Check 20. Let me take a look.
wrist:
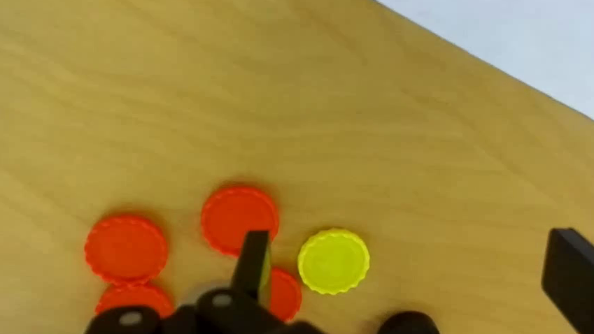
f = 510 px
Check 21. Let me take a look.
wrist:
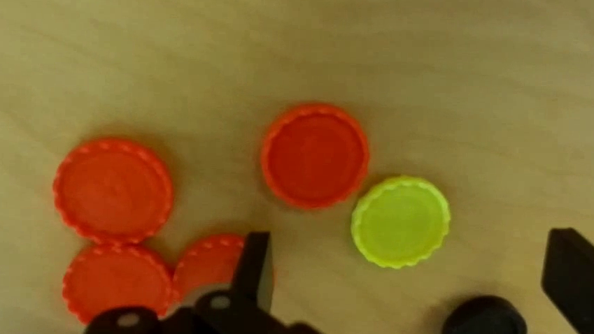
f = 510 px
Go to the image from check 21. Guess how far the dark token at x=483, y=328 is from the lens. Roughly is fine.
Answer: Approximately 7 inches.
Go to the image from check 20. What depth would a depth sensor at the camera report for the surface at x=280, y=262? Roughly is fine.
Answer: Approximately 9 inches.
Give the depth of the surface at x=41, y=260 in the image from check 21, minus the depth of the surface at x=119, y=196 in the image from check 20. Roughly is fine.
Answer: -2 inches.
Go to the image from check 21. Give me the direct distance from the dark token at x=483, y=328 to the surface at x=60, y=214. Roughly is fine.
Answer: Approximately 6 inches.
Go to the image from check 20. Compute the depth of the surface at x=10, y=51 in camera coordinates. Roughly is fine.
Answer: Approximately 7 inches.
